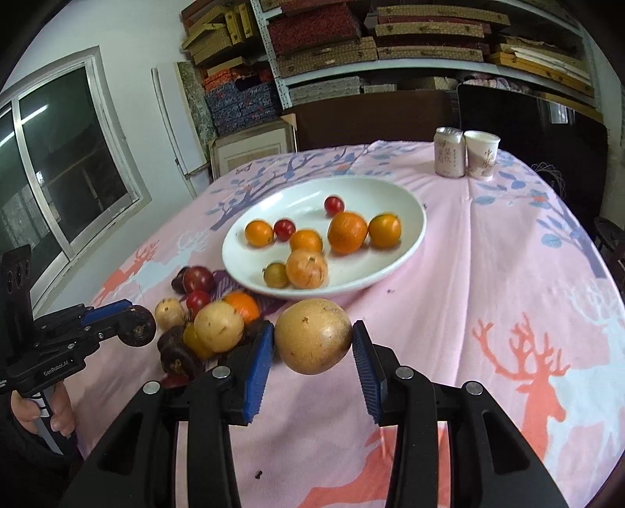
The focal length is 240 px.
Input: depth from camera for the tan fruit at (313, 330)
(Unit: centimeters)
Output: Looks like 10.6 centimeters.
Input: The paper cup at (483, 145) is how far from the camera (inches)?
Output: Around 12.0 inches.
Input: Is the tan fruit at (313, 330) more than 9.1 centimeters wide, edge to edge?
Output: no
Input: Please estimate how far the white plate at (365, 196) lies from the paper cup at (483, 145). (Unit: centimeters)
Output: That's roughly 24.6 centimeters.
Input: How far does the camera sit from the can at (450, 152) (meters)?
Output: Its depth is about 0.353 meters.
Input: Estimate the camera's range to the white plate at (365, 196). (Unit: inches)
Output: 13.8 inches, roughly.
